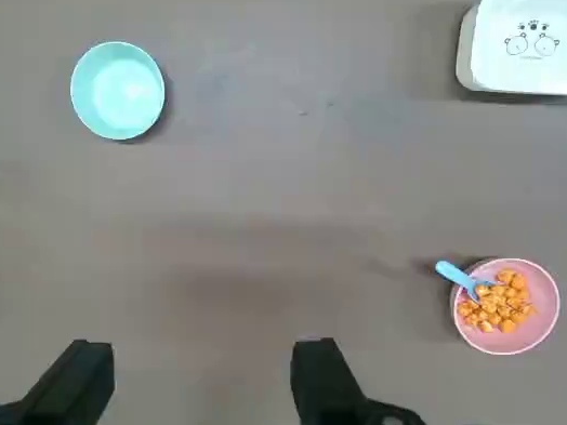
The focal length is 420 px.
If the camera panned right, would the blue spoon near column 457, row 278's distance from the centre of the view grow?
No
If the camera pans right, does the green bowl near column 118, row 89 leave the frame later or earlier than whatever is at the centre right now?
Earlier
